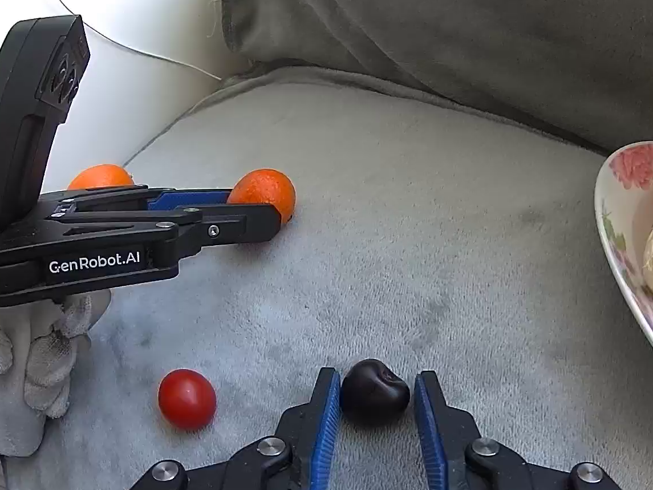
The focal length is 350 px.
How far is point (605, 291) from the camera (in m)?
0.134
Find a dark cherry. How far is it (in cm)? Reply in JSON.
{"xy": [375, 395], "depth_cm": 11.3}
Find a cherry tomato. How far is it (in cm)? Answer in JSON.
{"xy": [185, 393], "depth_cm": 11.8}
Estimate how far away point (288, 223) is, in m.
0.192
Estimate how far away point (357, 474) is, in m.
0.111
